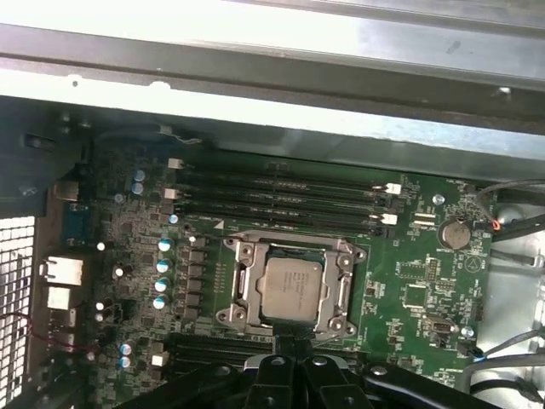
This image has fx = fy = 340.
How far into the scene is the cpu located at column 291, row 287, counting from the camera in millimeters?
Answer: 240 millimetres.
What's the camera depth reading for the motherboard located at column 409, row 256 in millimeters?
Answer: 248 millimetres.
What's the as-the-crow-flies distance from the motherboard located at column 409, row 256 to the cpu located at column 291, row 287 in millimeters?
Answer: 90 millimetres.
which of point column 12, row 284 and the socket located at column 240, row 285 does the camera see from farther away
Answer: The socket located at column 240, row 285.
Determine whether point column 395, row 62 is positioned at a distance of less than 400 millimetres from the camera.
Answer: Yes.
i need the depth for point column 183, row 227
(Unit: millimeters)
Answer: 245 millimetres.
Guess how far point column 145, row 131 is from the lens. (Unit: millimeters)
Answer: 197 millimetres.
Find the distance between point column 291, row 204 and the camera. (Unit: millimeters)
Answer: 243 millimetres.
